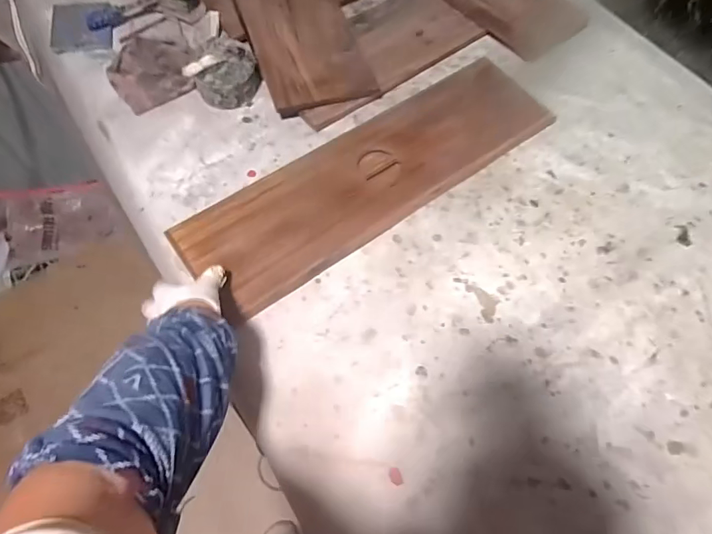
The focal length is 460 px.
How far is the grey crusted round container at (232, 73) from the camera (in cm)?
78.5
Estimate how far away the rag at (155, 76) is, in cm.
79.1
